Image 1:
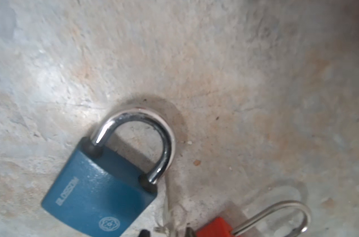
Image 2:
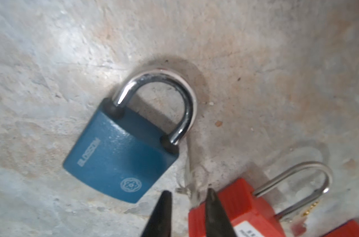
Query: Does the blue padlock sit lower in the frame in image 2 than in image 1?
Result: no
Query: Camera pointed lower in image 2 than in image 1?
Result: yes
